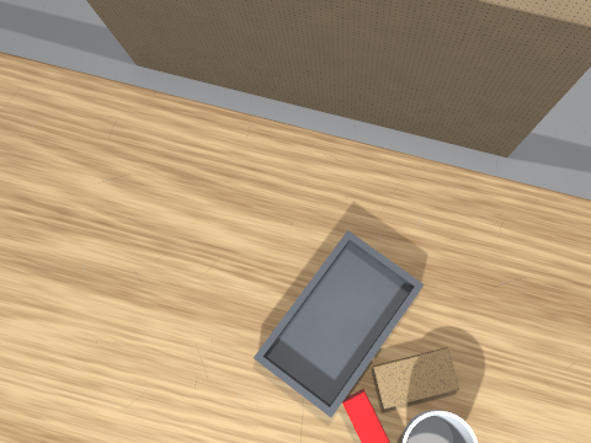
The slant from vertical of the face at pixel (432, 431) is 90°.
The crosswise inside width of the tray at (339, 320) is 2.7 in.
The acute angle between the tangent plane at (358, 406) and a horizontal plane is 0°.
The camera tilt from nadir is 12°.
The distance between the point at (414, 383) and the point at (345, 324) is 3.0 in.
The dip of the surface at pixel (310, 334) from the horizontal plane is 0°.
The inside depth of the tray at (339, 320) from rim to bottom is 0.7 in.
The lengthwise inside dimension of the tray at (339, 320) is 4.8 in.
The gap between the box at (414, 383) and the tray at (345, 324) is 0.2 in.
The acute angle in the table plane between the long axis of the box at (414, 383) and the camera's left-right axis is 13°.
